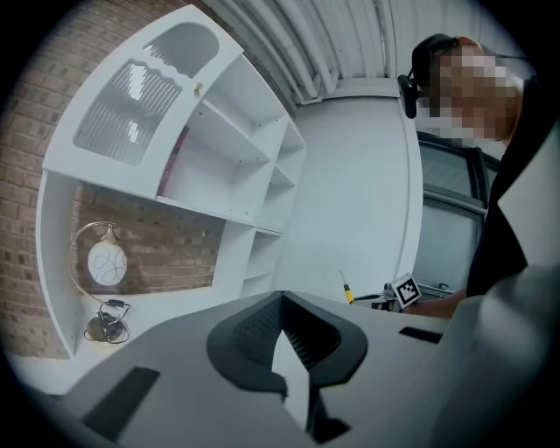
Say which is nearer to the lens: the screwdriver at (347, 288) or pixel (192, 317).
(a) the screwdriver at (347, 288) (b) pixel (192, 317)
(b)
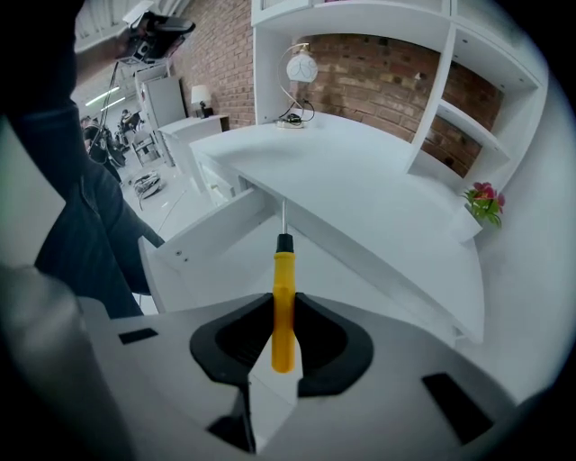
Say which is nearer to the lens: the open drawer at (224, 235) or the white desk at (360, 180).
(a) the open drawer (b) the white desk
(b)
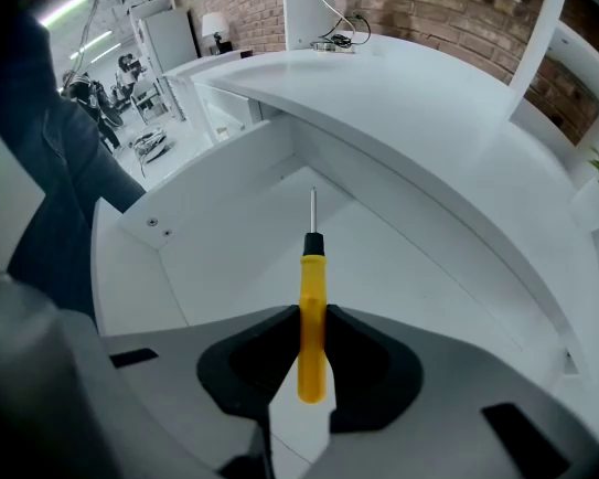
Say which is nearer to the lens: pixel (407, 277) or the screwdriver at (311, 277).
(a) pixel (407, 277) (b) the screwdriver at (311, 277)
(b)
